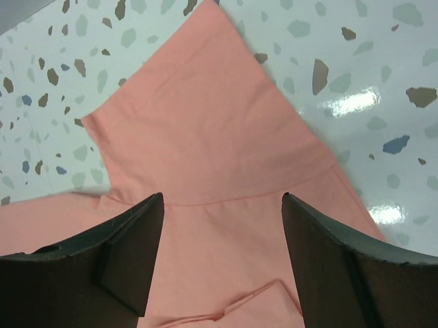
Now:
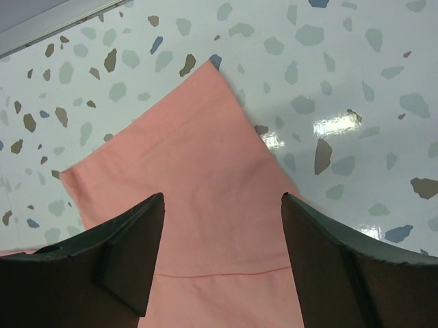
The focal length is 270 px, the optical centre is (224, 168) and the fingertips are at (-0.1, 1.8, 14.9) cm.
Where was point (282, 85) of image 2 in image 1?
[279, 11]
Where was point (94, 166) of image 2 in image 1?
[112, 110]
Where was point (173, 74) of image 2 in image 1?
[177, 14]
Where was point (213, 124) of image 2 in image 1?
[216, 57]
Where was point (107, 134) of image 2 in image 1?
[121, 79]
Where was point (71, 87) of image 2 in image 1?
[87, 39]
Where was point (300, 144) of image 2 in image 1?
[298, 67]
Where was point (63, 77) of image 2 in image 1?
[79, 30]
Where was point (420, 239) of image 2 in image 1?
[418, 148]
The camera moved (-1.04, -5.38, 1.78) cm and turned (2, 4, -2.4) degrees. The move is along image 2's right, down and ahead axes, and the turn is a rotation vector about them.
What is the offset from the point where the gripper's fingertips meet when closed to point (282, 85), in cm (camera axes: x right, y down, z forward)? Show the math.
In image 1: (279, 11)
Lens distortion: small
Without the rotation = (279, 11) rotated by (-2, -4, 2.4) degrees = (265, 27)
Shift in y = 27 - 85 = -58 px
Pixels from centre = 27 - 168 = -141 px
Depth = (focal length * move down - pixels from centre * move ahead) / shift = (270 * (-5.38) - (-141) * 1.78) / (-58) = (-1452.6 - (-250.98)) / (-58) = -1201.62 / (-58) = 20.7 cm
Right of the camera = (x - centre x) * depth / focal length = (282 - 224) * 20.7 / 270 = 4.4 cm
Down from the camera = (y - centre y) * depth / focal length = (85 - 168) * 20.7 / 270 = -6.4 cm
From the fingertips = (right, down, depth) - fingertips = (4.4, -6.4, 20.7) - (-0.1, 1.8, 14.9) = (4.5, -8.2, 5.8) cm
Between the fingers? no
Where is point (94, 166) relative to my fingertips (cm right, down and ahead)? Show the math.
In image 1: (112, 110)
Lens distortion: small
Without the rotation = (112, 110) rotated by (-2, -4, 2.4) degrees = (93, 113)
Shift in y = 113 - 166 = -53 px
Pixels from centre = 113 - 168 = -55 px
Depth = (focal length * move down - pixels from centre * move ahead) / shift = (270 * (-5.38) - (-55) * 1.78) / (-53) = (-1452.6 - (-97.9)) / (-53) = -1354.7 / (-53) = 25.6 cm
Right of the camera = (x - centre x) * depth / focal length = (94 - 224) * 25.6 / 270 = -12.3 cm
Down from the camera = (y - centre y) * depth / focal length = (166 - 168) * 25.6 / 270 = -0.2 cm
From the fingertips = (right, down, depth) - fingertips = (-12.3, -0.2, 25.6) - (-0.1, 1.8, 14.9) = (-12.2, -2.0, 10.7) cm
Between the fingers? no
